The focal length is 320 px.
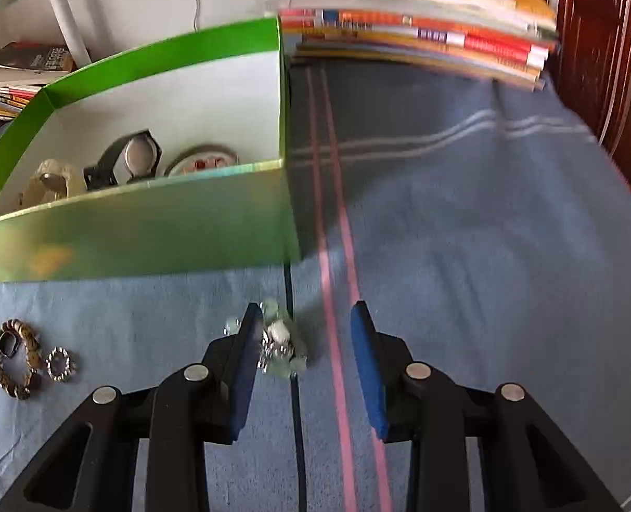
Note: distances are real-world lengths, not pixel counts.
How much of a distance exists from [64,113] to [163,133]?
15.1cm

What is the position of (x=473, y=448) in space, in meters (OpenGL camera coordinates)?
(0.074, -0.092, -0.117)

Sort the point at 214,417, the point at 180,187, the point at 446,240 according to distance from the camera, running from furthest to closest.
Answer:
the point at 446,240, the point at 180,187, the point at 214,417

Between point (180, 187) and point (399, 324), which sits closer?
point (180, 187)

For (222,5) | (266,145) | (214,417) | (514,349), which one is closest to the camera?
(214,417)

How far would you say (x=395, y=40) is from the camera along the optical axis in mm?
265

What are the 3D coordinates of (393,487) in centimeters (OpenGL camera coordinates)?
(3.5, -10.4, -11.3)

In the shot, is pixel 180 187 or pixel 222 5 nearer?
pixel 180 187

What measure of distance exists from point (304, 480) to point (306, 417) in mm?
31

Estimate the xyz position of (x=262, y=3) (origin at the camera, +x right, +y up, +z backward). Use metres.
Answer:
(-0.085, 0.408, -0.396)

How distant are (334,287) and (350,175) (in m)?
0.080

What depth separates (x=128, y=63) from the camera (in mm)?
225

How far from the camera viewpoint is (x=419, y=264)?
17.0cm

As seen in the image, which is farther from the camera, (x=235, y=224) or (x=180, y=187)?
(x=235, y=224)

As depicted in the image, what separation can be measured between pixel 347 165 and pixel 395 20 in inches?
6.16

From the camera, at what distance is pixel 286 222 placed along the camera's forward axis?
0.471 feet

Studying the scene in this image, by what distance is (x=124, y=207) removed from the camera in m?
0.121

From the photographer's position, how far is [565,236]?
0.562 feet

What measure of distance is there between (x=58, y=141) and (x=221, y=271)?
0.916 feet

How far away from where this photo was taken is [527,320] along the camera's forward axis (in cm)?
14.7

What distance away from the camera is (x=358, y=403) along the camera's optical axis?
0.447 feet

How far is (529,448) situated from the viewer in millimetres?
50

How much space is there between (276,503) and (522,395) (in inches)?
4.41
